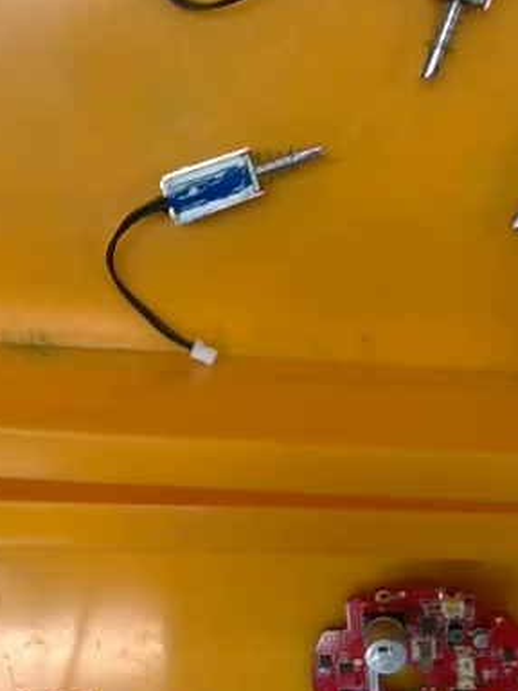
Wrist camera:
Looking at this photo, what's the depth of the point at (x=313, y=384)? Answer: 23.7 cm
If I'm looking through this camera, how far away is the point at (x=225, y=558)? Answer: 27.4 cm
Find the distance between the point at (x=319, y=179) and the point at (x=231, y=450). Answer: 9.9 cm
